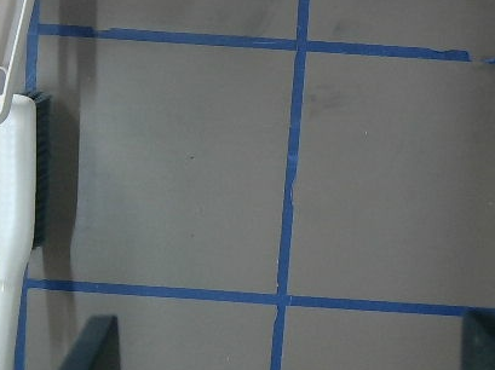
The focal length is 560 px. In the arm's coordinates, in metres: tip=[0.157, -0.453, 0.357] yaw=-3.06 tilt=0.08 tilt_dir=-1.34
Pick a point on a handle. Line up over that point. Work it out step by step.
Handle: at (3, 44)
Spot straight below the gripper: (265, 178)
Gap right in the picture ≈ -0.203 m
Gap up in the picture ≈ 0.118 m
Picture right, in the arm's axes = (cos(yaw), sin(yaw)) = (cos(-3.06), sin(-3.06)) = (-0.997, -0.082)
Picture up, in the arm's axes = (-sin(yaw), cos(yaw)) = (0.082, -0.997)
Move = gap right · picture right + gap up · picture up = -0.203 · (-0.997, -0.082) + 0.118 · (0.082, -0.997) = (0.212, -0.101) m
New position = tip + move = (0.157, -0.453) + (0.212, -0.101) = (0.369, -0.554) m
Distance to move = √(0.212² + (-0.101)²) = 0.235 m
Lined up already (within 0.02 m)? 0.235 ≥ 0.02, so no
